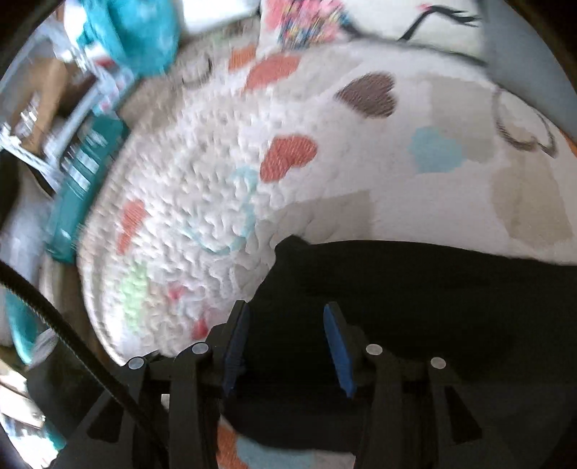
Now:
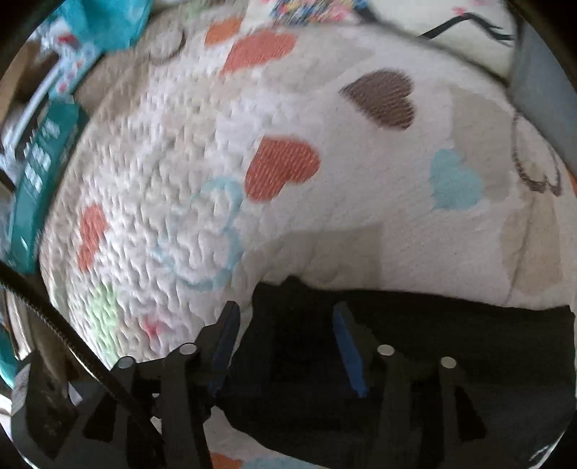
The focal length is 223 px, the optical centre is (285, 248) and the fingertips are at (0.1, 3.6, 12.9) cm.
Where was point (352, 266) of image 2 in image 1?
[346, 224]
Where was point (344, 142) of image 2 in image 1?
[337, 133]
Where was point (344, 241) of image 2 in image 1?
[338, 206]
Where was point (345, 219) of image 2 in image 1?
[339, 189]
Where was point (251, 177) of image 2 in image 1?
[265, 166]
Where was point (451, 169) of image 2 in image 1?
[432, 141]
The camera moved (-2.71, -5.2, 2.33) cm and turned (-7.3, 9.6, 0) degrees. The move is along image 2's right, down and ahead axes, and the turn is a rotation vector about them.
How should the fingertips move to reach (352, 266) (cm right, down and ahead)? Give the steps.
In image 1: (346, 224)
Lens distortion: small
With the camera's turn undone = (346, 224) rotated by (7.3, -9.6, 0) degrees = (308, 196)
Shift in y = 196 - 266 = -70 px
Pixels from centre = 196 - 248 = -52 px
Depth = (focal length * move down - pixels from centre * move ahead) / shift = (223 * (-5.2) - (-52) * 2.33) / (-70) = (-1159.6 - (-121.16)) / (-70) = -1038.44 / (-70) = 14.8 cm
Right of the camera = (x - centre x) * depth / focal length = (352 - 285) * 14.8 / 223 = 4.4 cm
Down from the camera = (y - centre y) * depth / focal length = (266 - 248) * 14.8 / 223 = 1.2 cm
From the fingertips = (right, down, depth) - fingertips = (4.4, 1.2, 14.8) - (0.1, 3.6, 12.9) = (4.3, -2.4, 1.9) cm
Between the fingers? no
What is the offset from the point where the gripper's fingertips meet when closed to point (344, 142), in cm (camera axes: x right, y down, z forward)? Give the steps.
In image 1: (337, 133)
Lens distortion: too large to triangulate
Depth by eye ≈ 15.7 cm
Right of the camera ≈ 4.7 cm
Down from the camera ≈ -8.3 cm
From the fingertips = (right, down, depth) - fingertips = (4.7, -8.3, 15.7) - (0.1, 3.6, 12.9) = (4.6, -11.9, 2.8) cm
Between the fingers? no
